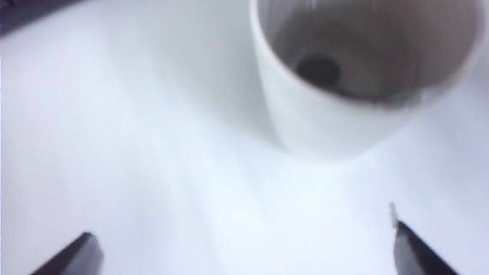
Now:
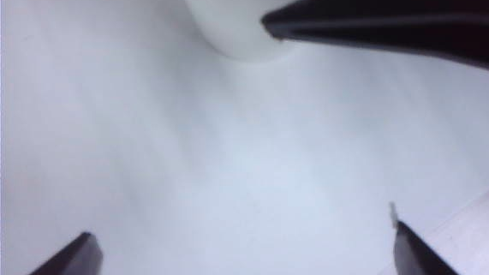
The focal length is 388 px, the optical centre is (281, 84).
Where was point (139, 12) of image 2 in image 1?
[225, 116]
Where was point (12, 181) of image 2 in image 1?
[109, 266]
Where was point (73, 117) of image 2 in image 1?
[164, 210]
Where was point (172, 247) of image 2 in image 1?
out of view
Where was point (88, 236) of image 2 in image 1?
on the gripper
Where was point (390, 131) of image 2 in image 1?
[456, 241]
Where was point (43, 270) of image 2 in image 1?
on the gripper
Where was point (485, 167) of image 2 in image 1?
out of view
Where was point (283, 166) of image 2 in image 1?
[350, 271]
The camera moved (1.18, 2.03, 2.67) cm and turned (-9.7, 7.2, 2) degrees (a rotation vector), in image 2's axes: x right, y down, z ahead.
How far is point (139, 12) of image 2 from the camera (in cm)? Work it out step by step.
Same point in image 1: (225, 116)
Lens distortion: small
With the camera's turn undone = (225, 116) rotated by (9.7, -7.2, -2) degrees = (174, 53)
Disparity in y = 53 - 12 = 41 px
Pixels from centre = 53 - 84 = -31 px
Depth = (focal length * move down - pixels from centre * move ahead) / disparity = (388 * 2.03 - (-31) * 2.67) / 41 = (787.64 - (-82.77)) / 41 = 870.41 / 41 = 21.2 cm
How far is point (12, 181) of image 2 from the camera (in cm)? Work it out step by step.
Same point in image 1: (109, 266)
Lens distortion: small
With the camera's turn undone = (109, 266) rotated by (9.7, -7.2, -2) degrees = (66, 206)
Disparity in x = 66 - 12 = 54 px
Pixels from centre = 66 - 281 = -215 px
Depth = (focal length * move right - pixels from centre * move ahead) / disparity = (388 * 1.18 - (-215) * 2.67) / 54 = (457.84 - (-574.05)) / 54 = 1031.89 / 54 = 19.1 cm
